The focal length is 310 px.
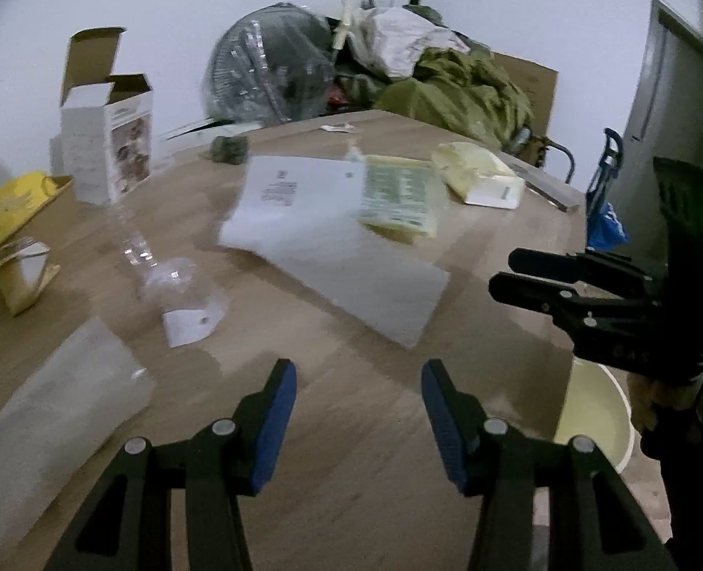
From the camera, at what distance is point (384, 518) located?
11.5 cm

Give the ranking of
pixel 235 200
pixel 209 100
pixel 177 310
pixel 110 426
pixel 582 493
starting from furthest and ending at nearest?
1. pixel 209 100
2. pixel 235 200
3. pixel 177 310
4. pixel 110 426
5. pixel 582 493

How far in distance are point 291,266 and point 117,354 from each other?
14.1cm

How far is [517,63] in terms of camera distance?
1.330 metres

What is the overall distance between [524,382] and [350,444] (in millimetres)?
126

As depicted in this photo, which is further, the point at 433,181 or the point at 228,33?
the point at 228,33

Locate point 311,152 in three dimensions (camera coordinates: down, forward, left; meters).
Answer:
(-0.208, 0.451, 0.062)

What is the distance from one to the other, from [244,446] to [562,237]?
44.5 centimetres

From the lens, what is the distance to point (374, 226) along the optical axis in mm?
289

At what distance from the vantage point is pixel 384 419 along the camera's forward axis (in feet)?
0.513

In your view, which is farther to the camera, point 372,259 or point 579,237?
point 579,237

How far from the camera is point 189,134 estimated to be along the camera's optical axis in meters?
0.638

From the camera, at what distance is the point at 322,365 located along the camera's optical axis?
17.8 cm

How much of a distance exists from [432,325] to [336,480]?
0.125m

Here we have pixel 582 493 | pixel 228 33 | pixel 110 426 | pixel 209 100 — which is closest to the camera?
pixel 582 493

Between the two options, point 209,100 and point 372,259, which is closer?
point 372,259

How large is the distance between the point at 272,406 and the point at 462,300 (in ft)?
0.613

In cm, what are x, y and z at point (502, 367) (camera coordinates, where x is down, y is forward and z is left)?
(5.7, 19.0, -10.4)

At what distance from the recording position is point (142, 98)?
0.252 meters

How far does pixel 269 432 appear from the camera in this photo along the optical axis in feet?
0.270

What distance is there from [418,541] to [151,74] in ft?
2.735

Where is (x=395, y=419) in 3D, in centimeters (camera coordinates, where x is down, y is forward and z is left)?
(7.3, 15.7, -2.4)

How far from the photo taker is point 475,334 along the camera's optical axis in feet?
0.692
